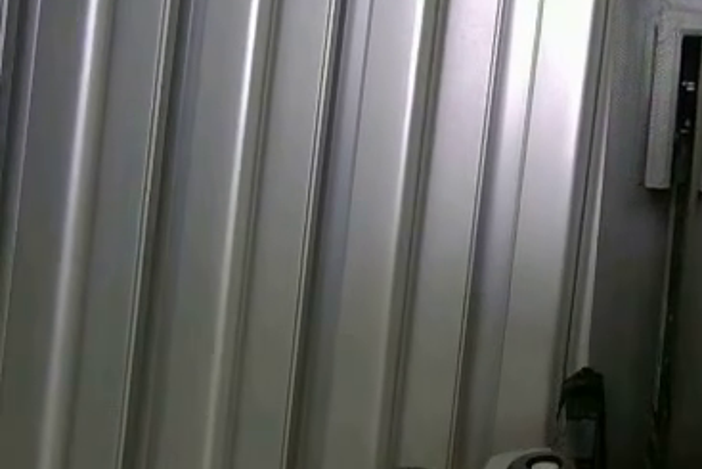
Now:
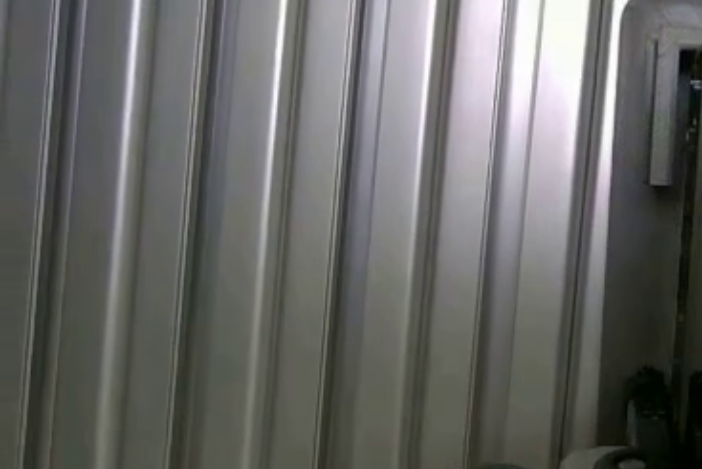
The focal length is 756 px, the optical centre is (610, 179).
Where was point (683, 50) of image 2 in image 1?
[686, 37]
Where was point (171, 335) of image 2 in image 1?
[130, 329]
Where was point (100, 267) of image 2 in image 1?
[56, 253]
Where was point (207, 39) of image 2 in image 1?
[177, 11]
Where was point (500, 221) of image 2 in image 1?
[487, 218]
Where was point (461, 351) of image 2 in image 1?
[441, 357]
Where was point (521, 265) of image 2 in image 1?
[508, 266]
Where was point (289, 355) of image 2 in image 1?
[256, 355]
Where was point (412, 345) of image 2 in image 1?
[388, 349]
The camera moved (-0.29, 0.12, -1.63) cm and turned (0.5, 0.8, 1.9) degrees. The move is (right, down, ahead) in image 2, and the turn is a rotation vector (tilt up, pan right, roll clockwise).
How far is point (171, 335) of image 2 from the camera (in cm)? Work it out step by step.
Match in image 1: (130, 329)
Lens distortion: small
Corrected for the turn = (130, 329) rotated by (-0.5, -0.8, -1.9) degrees = (120, 353)
Parallax in x = 120 − 171 = -51 px
Pixels from centre = 120 − 610 = -490 px
Depth = (focal length × move right − pixels from centre × move ahead) / parallax = (756 × (-0.29) − (-490) × (-1.63)) / (-51) = (-219.24 − 798.7) / (-51) = -1017.94 / (-51) = 20.0 cm
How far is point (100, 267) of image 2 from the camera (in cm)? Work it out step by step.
Match in image 1: (56, 253)
Lens distortion: too large to triangulate
Estimated depth ≈ 19.9 cm
